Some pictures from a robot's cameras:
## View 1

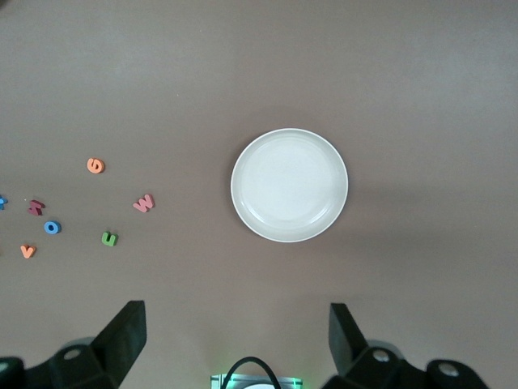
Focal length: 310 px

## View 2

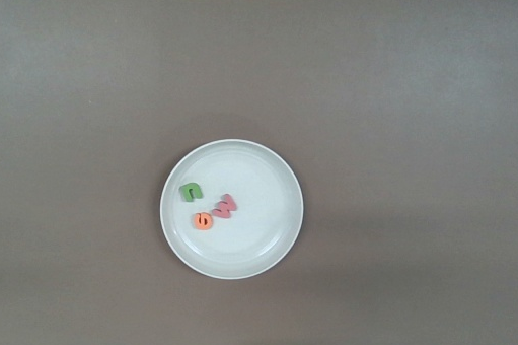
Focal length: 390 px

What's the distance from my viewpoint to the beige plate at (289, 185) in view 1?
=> 54.8 centimeters
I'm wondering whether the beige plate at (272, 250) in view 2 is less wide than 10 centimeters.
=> nope
